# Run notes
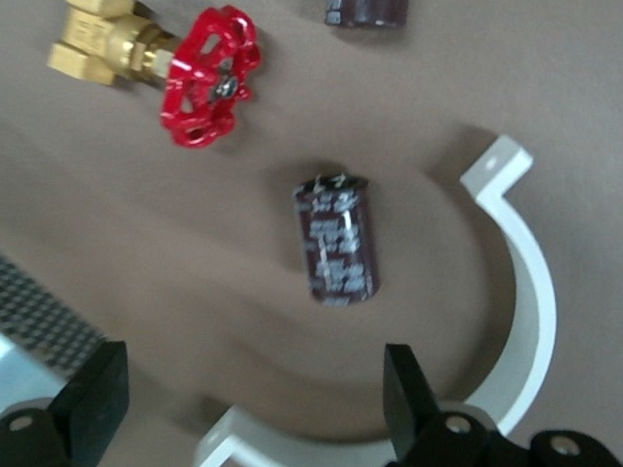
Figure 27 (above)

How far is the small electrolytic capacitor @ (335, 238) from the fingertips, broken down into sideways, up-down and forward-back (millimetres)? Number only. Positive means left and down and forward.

(-29, -37, +43)

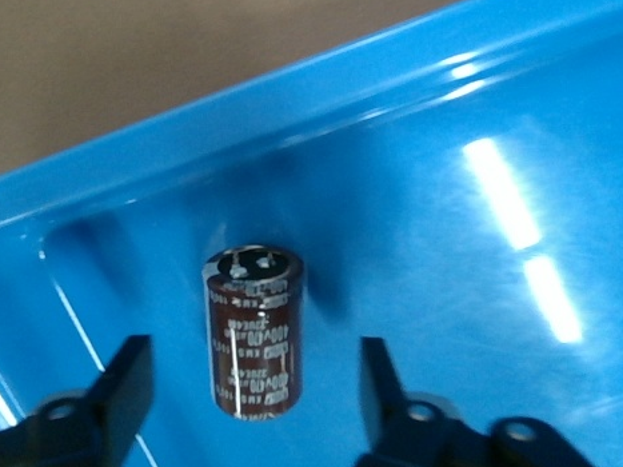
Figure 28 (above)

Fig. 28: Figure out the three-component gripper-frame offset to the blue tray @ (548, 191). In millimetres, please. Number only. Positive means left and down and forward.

(-88, -61, -6)

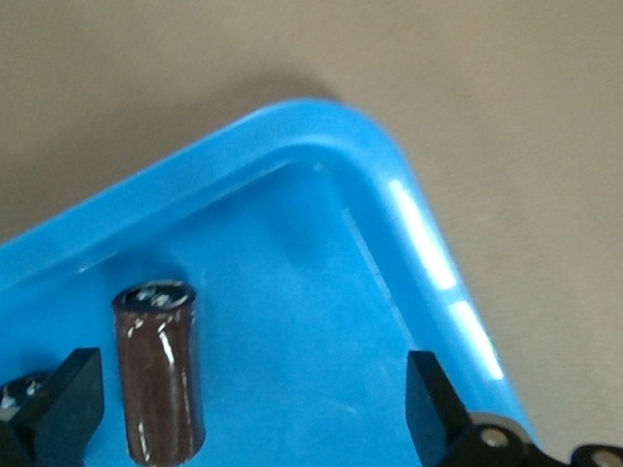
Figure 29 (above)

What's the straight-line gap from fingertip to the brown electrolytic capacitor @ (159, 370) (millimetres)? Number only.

31

